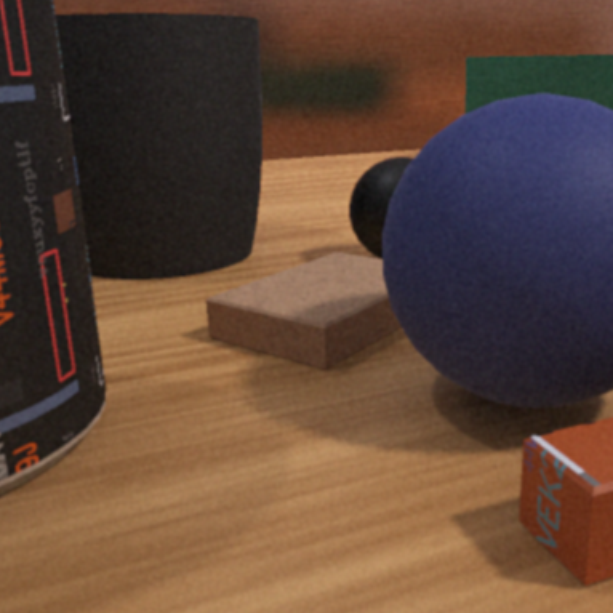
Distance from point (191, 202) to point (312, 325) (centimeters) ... 9.7 cm
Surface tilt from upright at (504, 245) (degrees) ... 13°
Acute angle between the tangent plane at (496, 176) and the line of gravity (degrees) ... 40°
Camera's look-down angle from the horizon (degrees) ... 19°
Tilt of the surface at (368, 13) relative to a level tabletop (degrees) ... 90°
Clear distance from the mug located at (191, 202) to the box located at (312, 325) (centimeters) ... 4.7 cm
